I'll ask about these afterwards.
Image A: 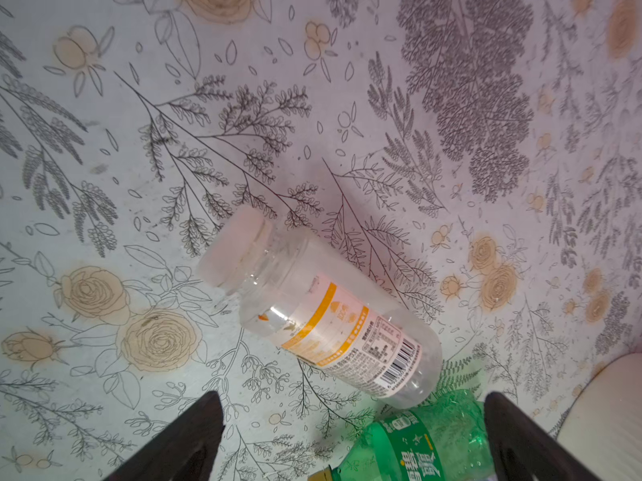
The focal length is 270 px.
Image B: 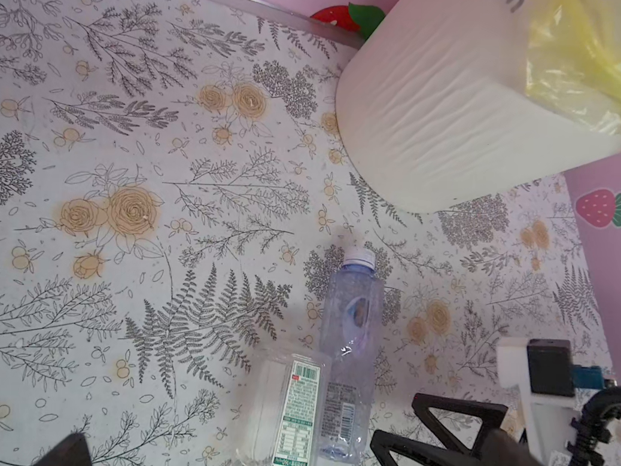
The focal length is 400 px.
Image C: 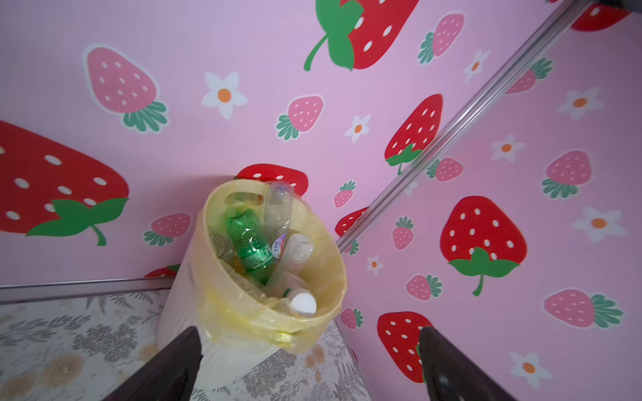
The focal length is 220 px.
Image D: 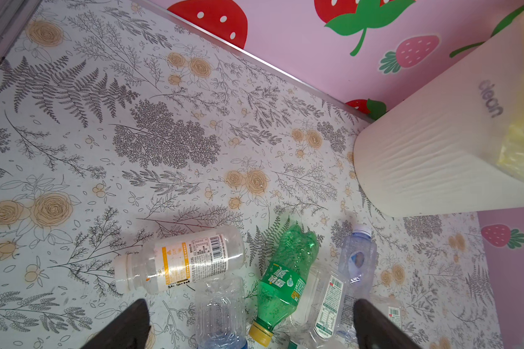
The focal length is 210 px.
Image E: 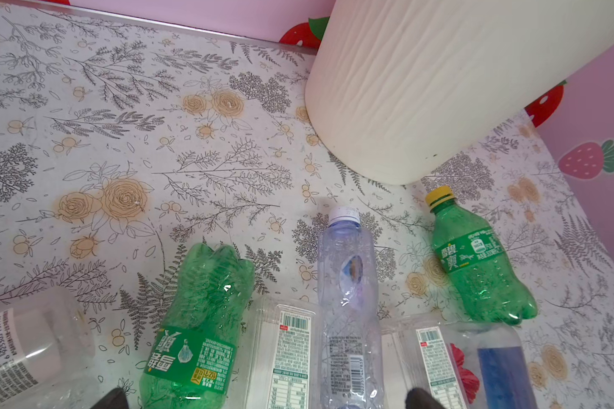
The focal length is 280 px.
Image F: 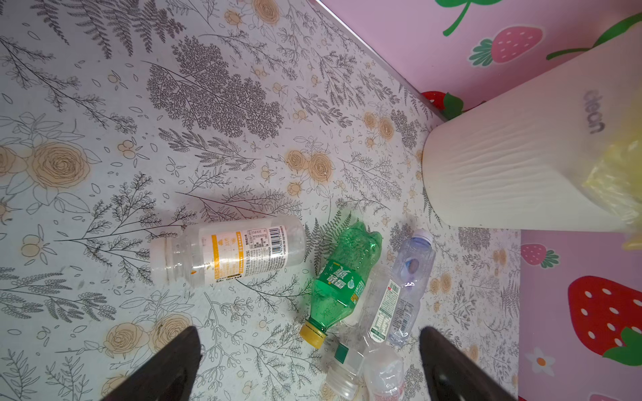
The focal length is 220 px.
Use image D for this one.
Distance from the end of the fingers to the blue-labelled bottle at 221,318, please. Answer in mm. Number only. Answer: 180
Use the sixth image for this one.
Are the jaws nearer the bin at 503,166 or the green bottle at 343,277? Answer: green bottle
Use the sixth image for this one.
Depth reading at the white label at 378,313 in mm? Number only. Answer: 301
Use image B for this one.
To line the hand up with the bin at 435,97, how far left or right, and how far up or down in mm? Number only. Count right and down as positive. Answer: (+133, -23)
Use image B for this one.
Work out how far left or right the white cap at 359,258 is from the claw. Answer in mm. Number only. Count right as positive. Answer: +73
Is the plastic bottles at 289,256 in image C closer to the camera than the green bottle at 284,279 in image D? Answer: No.
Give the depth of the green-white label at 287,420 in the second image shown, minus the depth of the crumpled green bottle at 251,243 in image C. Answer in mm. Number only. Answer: -115
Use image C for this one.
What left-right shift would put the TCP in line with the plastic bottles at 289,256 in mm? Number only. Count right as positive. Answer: -41
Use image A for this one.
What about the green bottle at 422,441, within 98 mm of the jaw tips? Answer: No.
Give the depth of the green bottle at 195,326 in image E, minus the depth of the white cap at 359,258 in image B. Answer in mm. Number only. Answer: -207
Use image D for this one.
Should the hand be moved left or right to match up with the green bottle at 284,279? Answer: right
